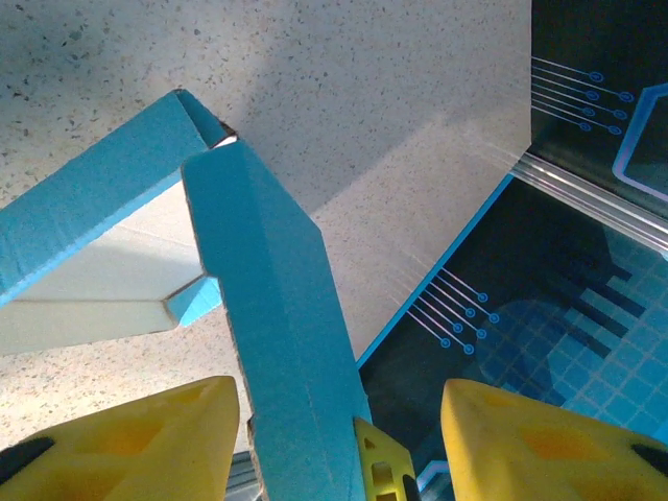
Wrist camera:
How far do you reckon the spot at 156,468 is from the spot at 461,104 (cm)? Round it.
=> 51
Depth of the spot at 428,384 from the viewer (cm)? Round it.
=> 76
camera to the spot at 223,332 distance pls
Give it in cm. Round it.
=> 42
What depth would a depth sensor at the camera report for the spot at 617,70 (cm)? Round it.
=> 47
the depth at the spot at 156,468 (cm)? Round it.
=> 6
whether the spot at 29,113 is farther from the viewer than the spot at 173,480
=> Yep.
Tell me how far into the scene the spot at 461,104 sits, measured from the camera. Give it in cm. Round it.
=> 48
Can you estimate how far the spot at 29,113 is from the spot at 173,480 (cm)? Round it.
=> 21
